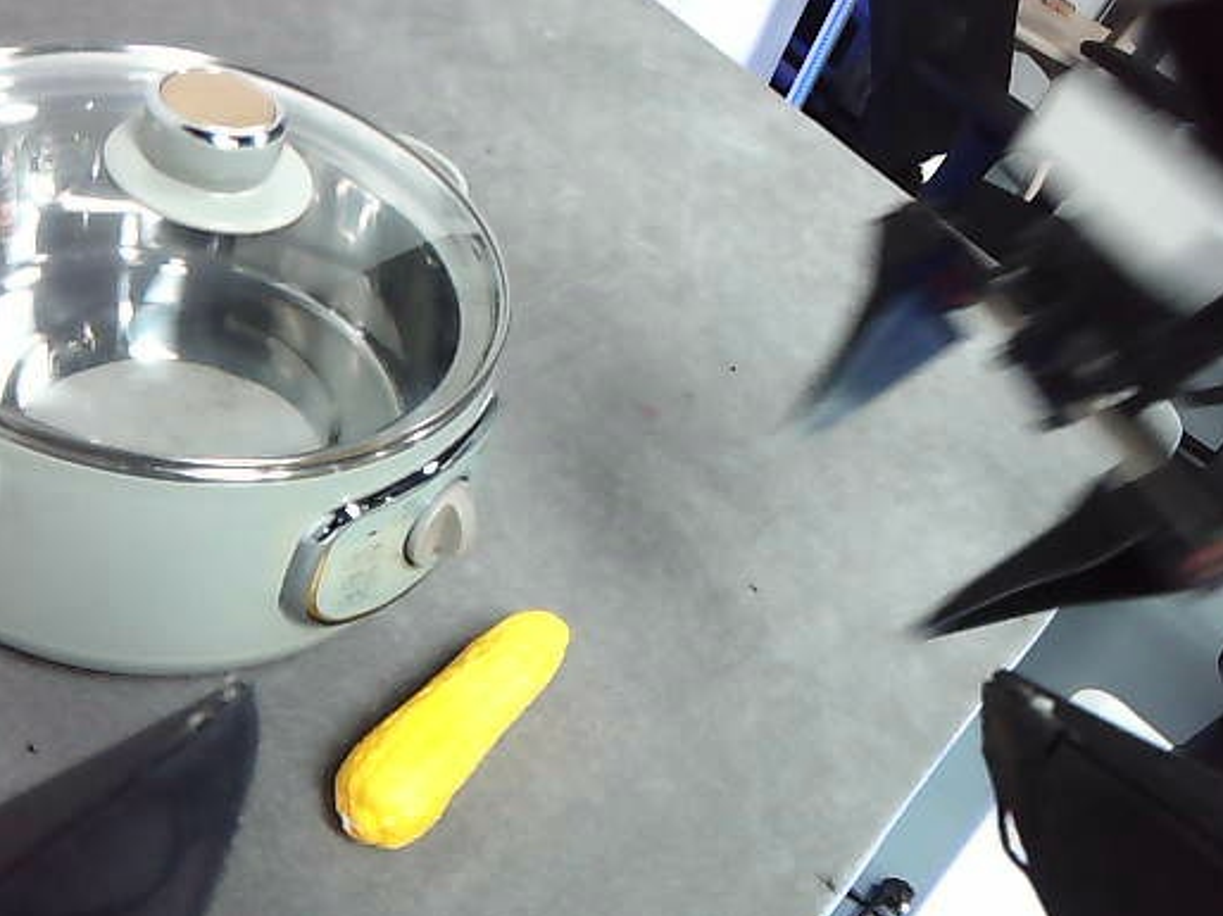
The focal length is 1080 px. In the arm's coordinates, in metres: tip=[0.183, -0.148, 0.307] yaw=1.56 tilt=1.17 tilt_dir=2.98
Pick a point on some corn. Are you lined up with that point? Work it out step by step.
Corn: pixel (450, 729)
Going straight down, the gripper lands: below the image
Gap right in the image ≈ 0.019 m
Gap up in the image ≈ 0.163 m
Image right, in the arm's axes = (cos(yaw), sin(yaw)) = (cos(1.56), sin(1.56)) = (0.011, 1.000)
Image up, in the arm's axes = (-sin(yaw), cos(yaw)) = (-1.000, 0.011)
Move = gap right × image right + gap up × image up = 0.019 × (0.011, 1.000) + 0.163 × (-1.000, 0.011) = (-0.163, 0.021) m
Target = tip + move = (0.183, -0.148) + (-0.163, 0.021) = (0.020, -0.127) m
Distance to move = √((-0.163)² + 0.021²) = 0.164 m
Lined up (within 0.02 m)? 0.164 ≥ 0.02, so no
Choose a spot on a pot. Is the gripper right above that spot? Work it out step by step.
Pot: pixel (108, 567)
Going straight down, the gripper lands: below the image
Gap right in the image ≈ -0.109 m
Gap up in the image ≈ 0.162 m
Image right, in the arm's axes = (cos(yaw), sin(yaw)) = (cos(1.56), sin(1.56)) = (0.011, 1.000)
Image up, in the arm's axes = (-sin(yaw), cos(yaw)) = (-1.000, 0.011)
Move = gap right × image right + gap up × image up = -0.109 × (0.011, 1.000) + 0.162 × (-1.000, 0.011) = (-0.163, -0.107) m
Target = tip + move = (0.183, -0.148) + (-0.163, -0.107) = (0.020, -0.255) m
Distance to move = √((-0.163)² + (-0.107)²) = 0.195 m
Lined up (within 0.02 m)? 0.195 ≥ 0.02, so no
